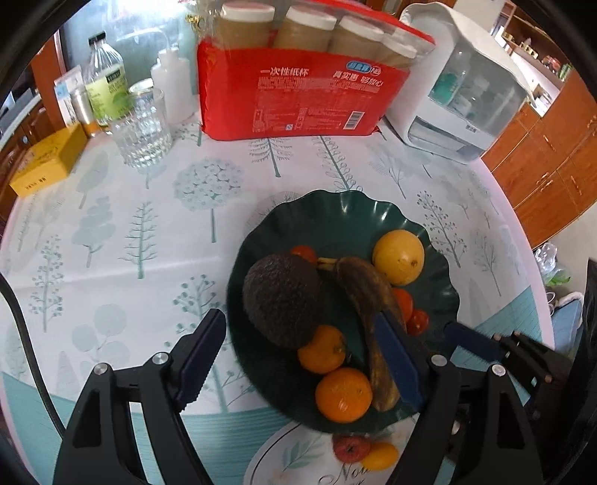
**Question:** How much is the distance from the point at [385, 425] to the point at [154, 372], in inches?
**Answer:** 7.5 inches

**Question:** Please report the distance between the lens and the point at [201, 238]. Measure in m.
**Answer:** 0.220 meters

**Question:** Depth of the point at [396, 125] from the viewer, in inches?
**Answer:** 13.9 inches

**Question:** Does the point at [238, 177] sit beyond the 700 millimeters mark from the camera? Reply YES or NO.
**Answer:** NO

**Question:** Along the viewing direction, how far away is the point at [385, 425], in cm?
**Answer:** 14.9 centimeters

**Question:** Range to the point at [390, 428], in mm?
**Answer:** 168 millimeters

